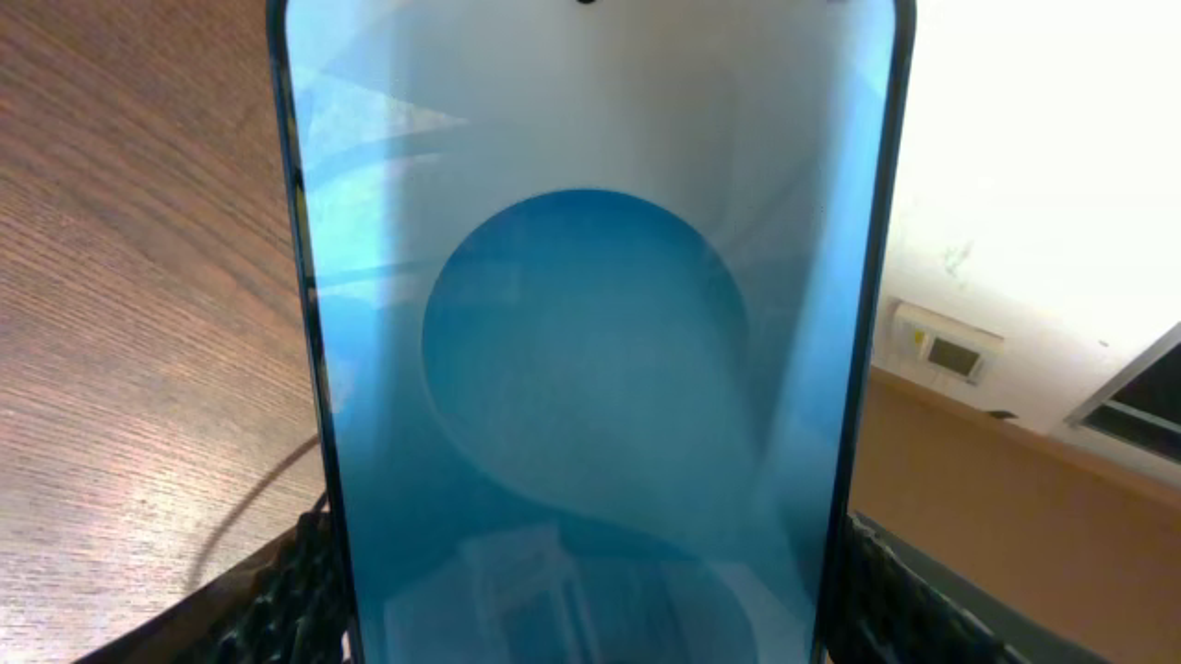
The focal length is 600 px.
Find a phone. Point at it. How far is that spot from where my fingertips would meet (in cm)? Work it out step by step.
Where the fingertips would meet: pixel (585, 545), depth ≈ 9.5 cm
Phone: pixel (593, 168), depth ≈ 7.4 cm
Forward = object depth - fingertip depth = 7.4 - 9.5 = -2.1 cm
Right of the fingertips ≈ 0.1 cm
Down from the fingertips ≈ -5.4 cm
Straight-line distance = √(forward² + right² + down²) = √((-2.1)² + 0.1² + (-5.4)²) = 5.8 cm
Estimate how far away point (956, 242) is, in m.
0.604
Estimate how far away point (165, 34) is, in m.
0.184
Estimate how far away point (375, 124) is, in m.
0.071
